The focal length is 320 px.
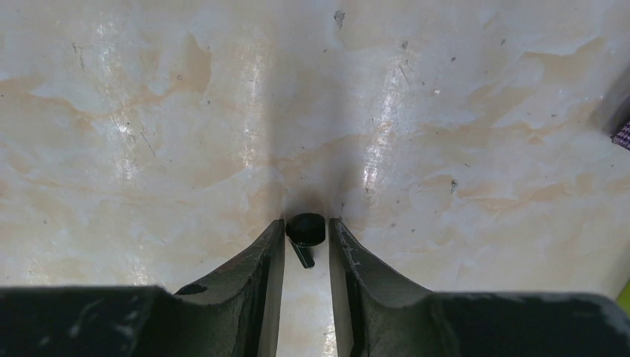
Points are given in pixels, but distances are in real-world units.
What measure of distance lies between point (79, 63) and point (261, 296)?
114 millimetres

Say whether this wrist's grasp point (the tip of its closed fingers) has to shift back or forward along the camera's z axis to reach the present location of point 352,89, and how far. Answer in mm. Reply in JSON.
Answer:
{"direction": "back", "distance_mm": 24}

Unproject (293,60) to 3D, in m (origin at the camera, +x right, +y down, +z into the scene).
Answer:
(-0.008, -0.045, 0.120)

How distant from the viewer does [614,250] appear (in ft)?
0.514

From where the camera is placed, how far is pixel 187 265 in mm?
162

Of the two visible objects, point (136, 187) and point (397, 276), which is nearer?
point (397, 276)

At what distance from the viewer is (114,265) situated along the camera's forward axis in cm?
16.2

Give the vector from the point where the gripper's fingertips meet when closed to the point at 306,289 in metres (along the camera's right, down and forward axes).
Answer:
(-0.001, 0.037, 0.019)

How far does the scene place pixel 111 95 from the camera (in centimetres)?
12.6

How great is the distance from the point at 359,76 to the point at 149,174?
9.9 cm

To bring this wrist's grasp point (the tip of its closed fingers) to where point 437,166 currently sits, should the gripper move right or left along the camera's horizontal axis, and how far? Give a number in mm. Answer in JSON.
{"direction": "right", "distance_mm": 57}

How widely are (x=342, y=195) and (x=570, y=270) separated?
126mm

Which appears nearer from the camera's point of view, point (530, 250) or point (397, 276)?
point (397, 276)

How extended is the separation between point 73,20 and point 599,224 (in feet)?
0.783

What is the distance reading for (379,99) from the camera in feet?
0.414

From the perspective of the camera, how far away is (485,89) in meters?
0.124

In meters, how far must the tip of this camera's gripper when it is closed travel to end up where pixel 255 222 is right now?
0.024

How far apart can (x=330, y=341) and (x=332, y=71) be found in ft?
0.488

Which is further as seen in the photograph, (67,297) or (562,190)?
(562,190)

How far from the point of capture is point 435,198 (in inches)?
5.70

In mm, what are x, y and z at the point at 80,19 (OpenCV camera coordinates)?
(-85, -58, 114)

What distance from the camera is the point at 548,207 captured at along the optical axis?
0.481ft

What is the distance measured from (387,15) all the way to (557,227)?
0.415 feet

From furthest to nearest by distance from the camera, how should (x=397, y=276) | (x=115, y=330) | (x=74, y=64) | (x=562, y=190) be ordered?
(x=562, y=190), (x=74, y=64), (x=397, y=276), (x=115, y=330)

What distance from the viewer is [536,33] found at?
11.6cm

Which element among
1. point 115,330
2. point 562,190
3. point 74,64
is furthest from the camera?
point 562,190

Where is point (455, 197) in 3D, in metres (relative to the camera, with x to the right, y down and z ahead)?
(0.063, 0.008, 0.145)
